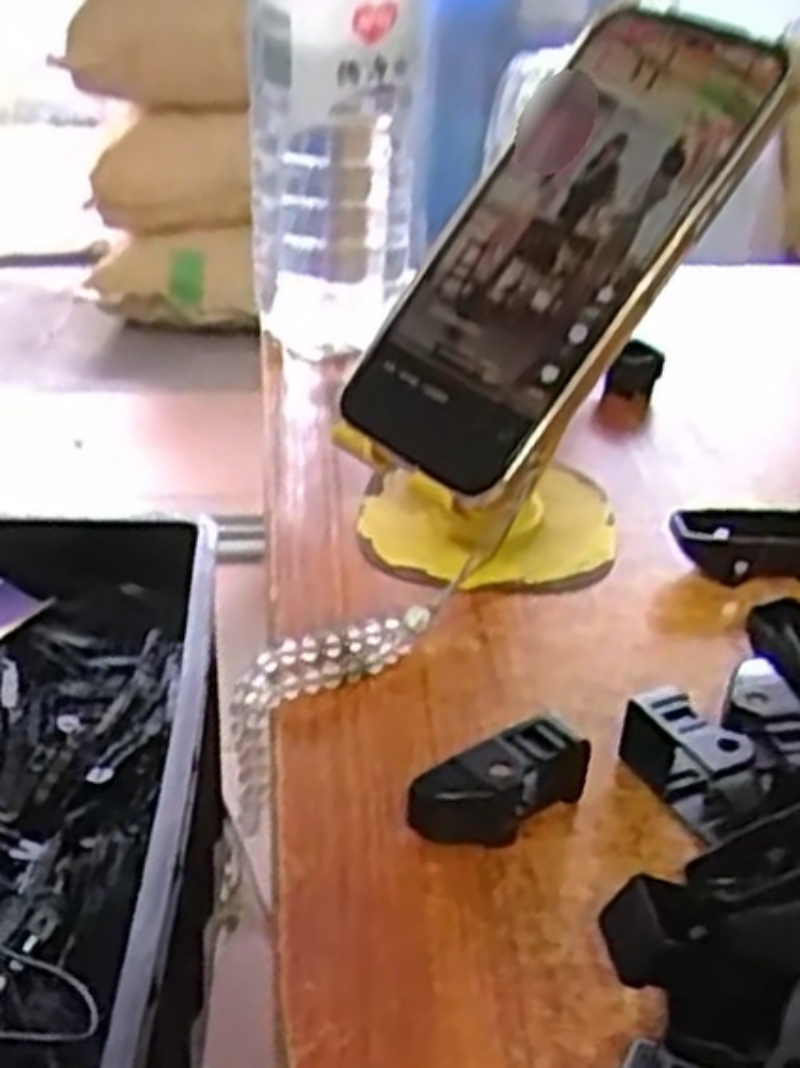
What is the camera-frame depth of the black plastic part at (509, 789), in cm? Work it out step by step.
Opposite edges: (413, 831), (590, 743)
Actual size parallel to the image plane ≈ 5.3 cm
Size in the image = √((590 − 413)² + (831 − 743)²) = 198 px
Focal length ≈ 1320 px
Distance = focal length × actual size ÷ size in the image = 1320 × 5.3 ÷ 198 = 35.3 cm
